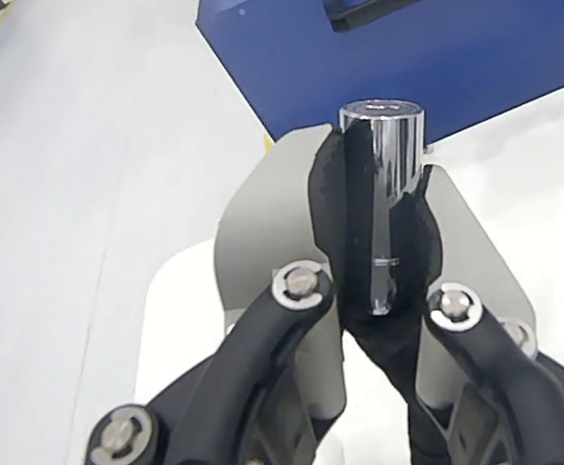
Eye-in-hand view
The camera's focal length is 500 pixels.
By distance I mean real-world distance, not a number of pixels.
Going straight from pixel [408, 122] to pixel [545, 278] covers 36.5 cm.
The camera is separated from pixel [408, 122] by 11.4 cm.
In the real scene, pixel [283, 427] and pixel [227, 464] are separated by 1.7 cm, point to point.
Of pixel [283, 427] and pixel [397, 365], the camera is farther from pixel [397, 365].
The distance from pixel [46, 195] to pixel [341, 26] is 202.7 cm.
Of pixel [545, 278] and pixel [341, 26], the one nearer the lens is pixel [545, 278].
